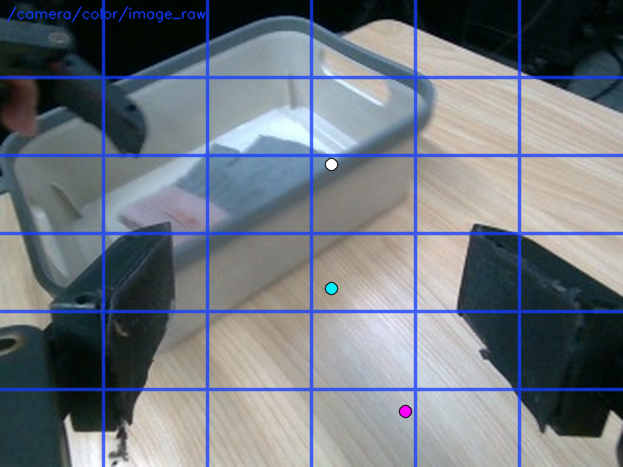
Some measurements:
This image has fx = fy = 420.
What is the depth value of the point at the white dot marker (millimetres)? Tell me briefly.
Around 242 millimeters.
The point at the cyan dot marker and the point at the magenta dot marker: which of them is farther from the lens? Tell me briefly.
The point at the cyan dot marker, by depth.
